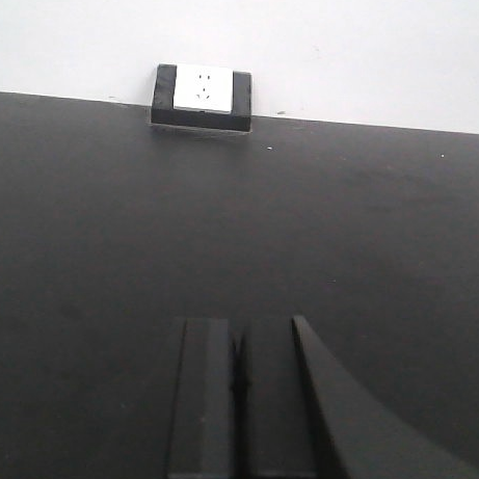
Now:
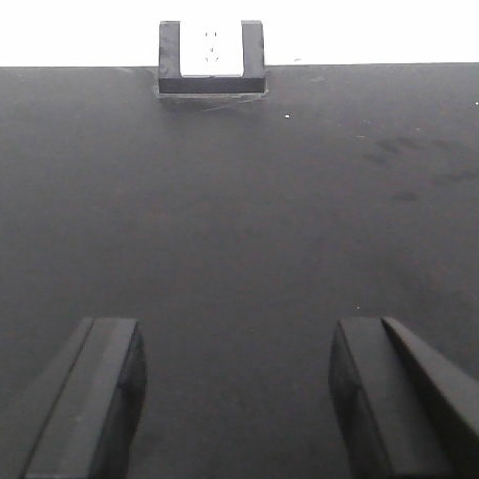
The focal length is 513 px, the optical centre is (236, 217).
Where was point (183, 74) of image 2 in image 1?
[175, 106]
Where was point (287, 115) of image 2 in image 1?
[269, 148]
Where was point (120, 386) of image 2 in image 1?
on the gripper
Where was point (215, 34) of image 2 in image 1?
[208, 77]
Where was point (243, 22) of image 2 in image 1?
[234, 72]
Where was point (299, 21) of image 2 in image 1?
[283, 77]
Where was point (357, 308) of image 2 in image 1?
[336, 282]
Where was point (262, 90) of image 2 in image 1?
[247, 130]
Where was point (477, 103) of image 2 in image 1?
[442, 155]
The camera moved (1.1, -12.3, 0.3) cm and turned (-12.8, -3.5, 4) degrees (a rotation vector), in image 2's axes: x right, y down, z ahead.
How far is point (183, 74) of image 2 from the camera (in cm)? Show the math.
Match in image 1: (175, 106)
Lens distortion: small
Without the rotation = (175, 106) rotated by (12.8, 3.5, -4) degrees = (191, -17)
Parallax in y = -17 - 74 = -91 px
Pixels from centre = -17 - 217 = -234 px
Depth = (focal length * move down - pixels from centre * move ahead) / parallax = (513 * (-12.3) - (-234) * 0.3) / (-91) = (-6309.9 - (-70.2)) / (-91) = -6239.7 / (-91) = 68.6 cm
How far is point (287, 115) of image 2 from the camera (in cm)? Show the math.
Match in image 1: (269, 148)
Lens distortion: small
Without the rotation = (269, 148) rotated by (12.8, 3.5, -4) degrees = (294, 21)
Parallax in y = 21 - 115 = -94 px
Pixels from centre = 21 - 217 = -196 px
Depth = (focal length * move down - pixels from centre * move ahead) / parallax = (513 * (-12.3) - (-196) * 0.3) / (-94) = (-6309.9 - (-58.8)) / (-94) = -6251.1 / (-94) = 66.5 cm
